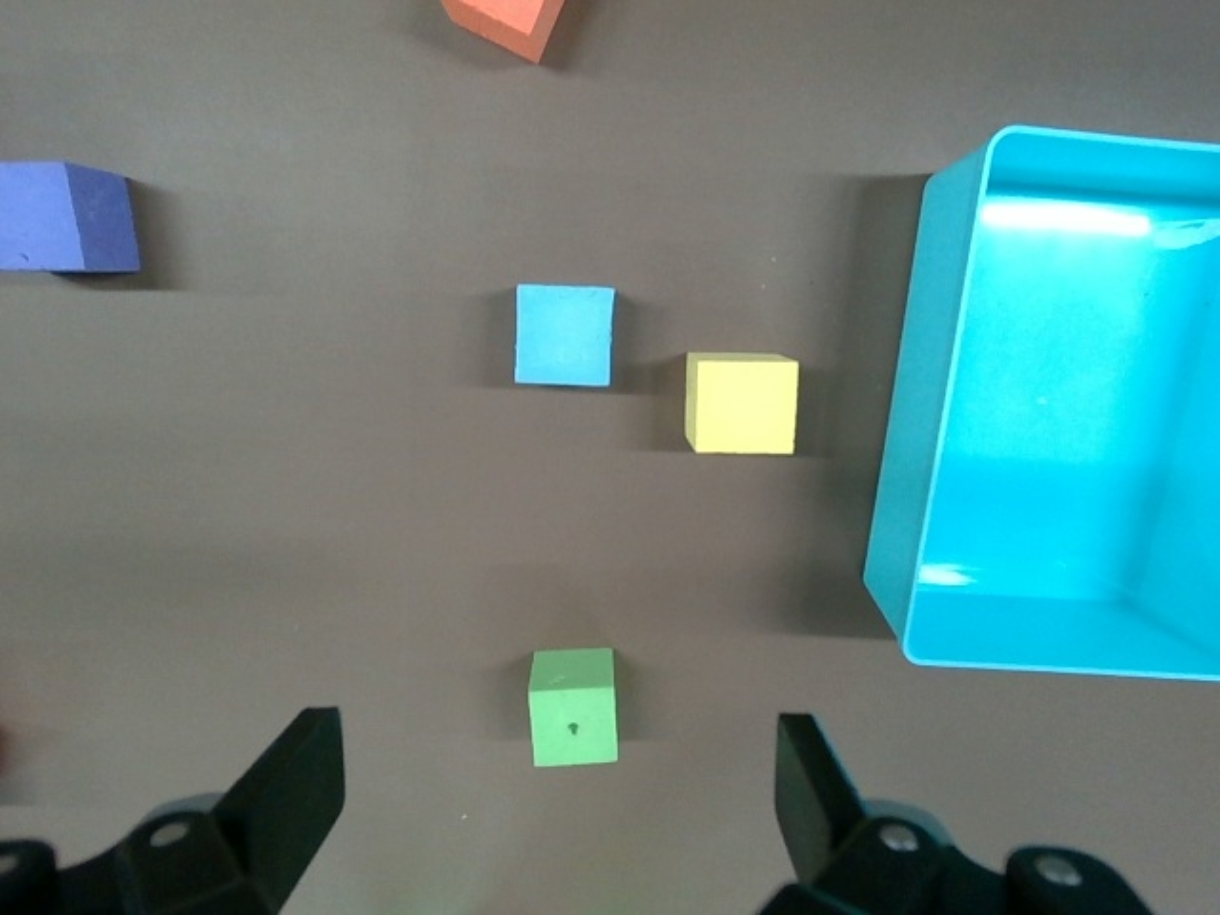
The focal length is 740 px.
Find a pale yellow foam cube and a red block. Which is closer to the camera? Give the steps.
Pale yellow foam cube: at (738, 391), depth ≈ 46.7 cm
Red block: at (519, 29), depth ≈ 42.3 cm
Depths: 42.3 < 46.7
Answer: red block
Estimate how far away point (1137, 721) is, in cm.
59.7
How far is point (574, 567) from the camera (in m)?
0.553
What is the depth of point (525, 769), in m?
0.590
